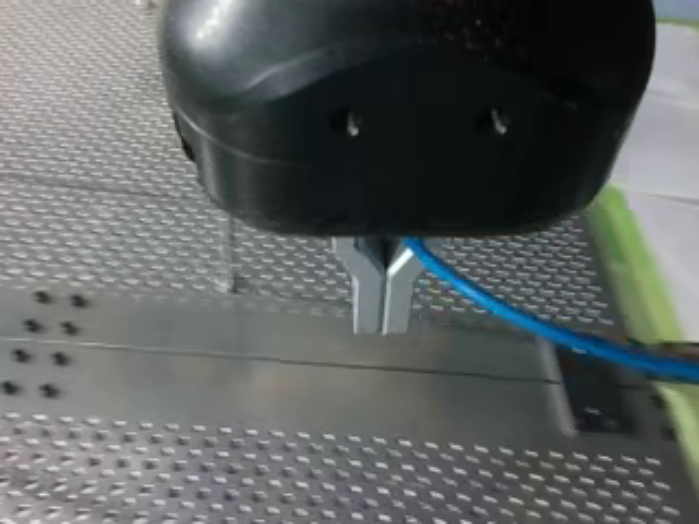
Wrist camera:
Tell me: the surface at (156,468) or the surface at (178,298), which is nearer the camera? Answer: the surface at (156,468)
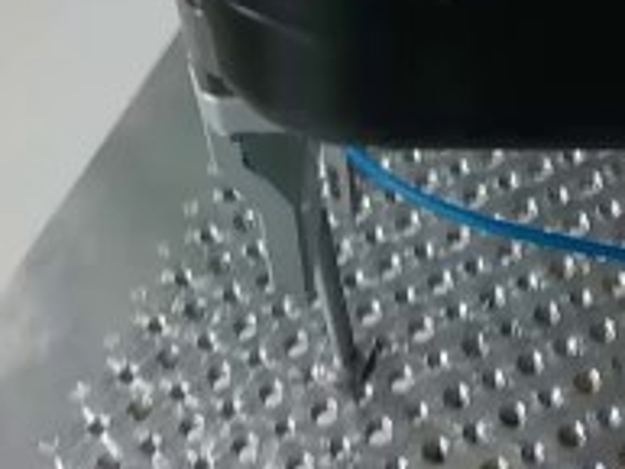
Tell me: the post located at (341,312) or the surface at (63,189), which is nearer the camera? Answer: the post located at (341,312)
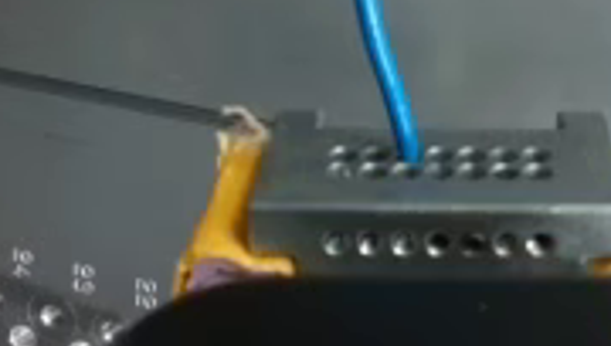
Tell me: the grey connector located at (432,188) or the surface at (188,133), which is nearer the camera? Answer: the grey connector located at (432,188)
